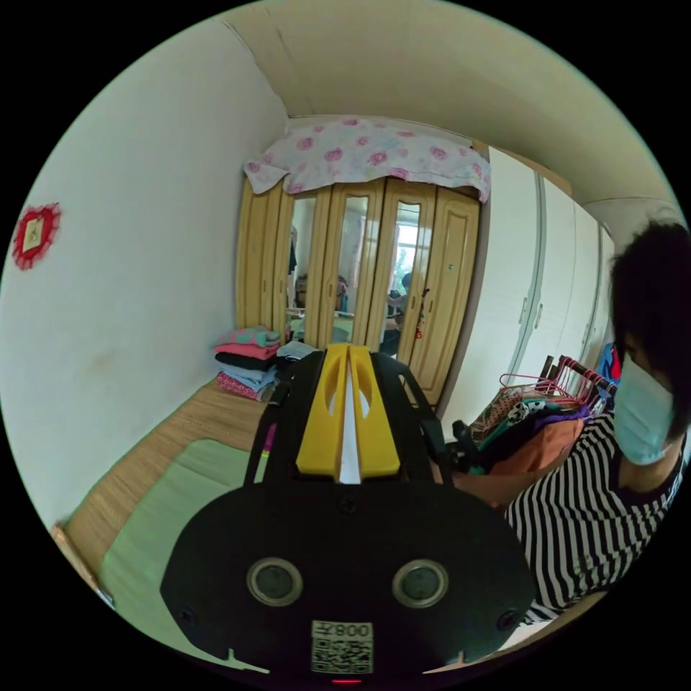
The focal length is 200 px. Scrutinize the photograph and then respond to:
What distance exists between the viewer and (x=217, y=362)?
4.948ft

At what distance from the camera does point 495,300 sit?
1.43 meters

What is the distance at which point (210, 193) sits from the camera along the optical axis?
0.99m

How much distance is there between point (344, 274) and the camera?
1.53 meters

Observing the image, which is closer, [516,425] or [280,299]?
[516,425]

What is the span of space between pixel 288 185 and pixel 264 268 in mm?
714

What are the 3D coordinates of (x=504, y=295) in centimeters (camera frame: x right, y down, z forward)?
(132.2, -47.2, 140.3)

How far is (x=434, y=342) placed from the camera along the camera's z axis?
170.3 cm

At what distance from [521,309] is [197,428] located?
2.70 metres

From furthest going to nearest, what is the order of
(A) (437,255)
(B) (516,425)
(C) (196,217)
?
1. (A) (437,255)
2. (C) (196,217)
3. (B) (516,425)

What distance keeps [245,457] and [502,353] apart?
218.4 centimetres

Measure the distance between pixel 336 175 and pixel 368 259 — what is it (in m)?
0.70

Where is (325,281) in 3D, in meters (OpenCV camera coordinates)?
(-0.198, -0.545, 1.528)

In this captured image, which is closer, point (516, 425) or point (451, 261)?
point (516, 425)

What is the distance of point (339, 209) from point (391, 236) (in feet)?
1.50

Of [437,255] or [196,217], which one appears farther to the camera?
[437,255]

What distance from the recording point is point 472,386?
1.73 meters

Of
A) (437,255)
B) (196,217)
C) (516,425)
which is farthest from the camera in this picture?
(437,255)

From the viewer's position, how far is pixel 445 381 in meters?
1.84

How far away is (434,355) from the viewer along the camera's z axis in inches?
68.87

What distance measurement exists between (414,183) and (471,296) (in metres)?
1.05

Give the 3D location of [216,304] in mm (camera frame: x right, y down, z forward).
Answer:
(-1132, -388, 1452)

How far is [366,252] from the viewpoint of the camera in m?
1.43
